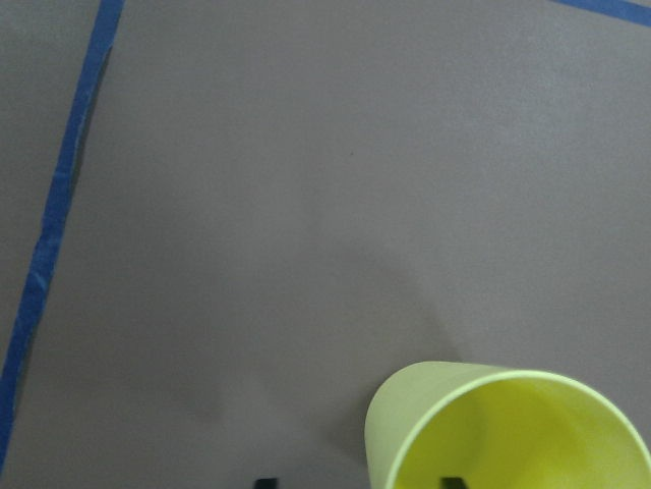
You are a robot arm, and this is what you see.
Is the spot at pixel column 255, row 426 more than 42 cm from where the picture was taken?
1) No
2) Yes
1)
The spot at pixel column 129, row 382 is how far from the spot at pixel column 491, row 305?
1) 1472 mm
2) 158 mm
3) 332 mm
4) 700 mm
2)
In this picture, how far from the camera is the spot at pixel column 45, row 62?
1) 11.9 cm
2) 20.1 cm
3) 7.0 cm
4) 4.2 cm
2)
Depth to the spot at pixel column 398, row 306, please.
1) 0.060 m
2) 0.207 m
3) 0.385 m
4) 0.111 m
2)
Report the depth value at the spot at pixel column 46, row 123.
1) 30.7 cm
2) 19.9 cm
2)
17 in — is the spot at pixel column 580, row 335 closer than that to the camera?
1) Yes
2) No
1)
